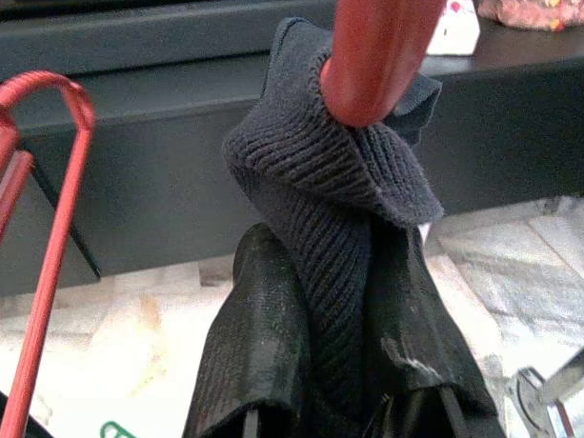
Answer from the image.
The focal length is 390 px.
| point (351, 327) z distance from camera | 6 cm |
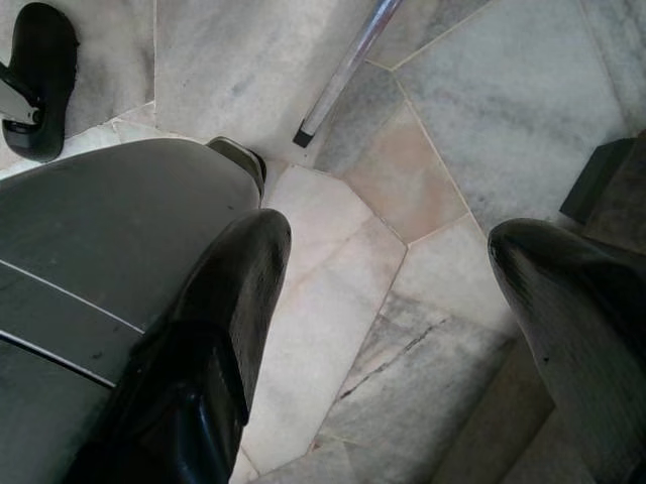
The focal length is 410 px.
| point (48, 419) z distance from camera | 7 cm |
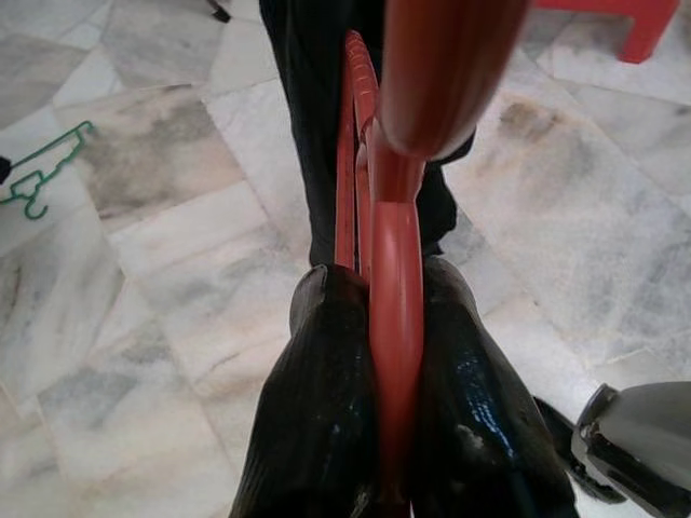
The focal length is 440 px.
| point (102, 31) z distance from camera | 102 cm |
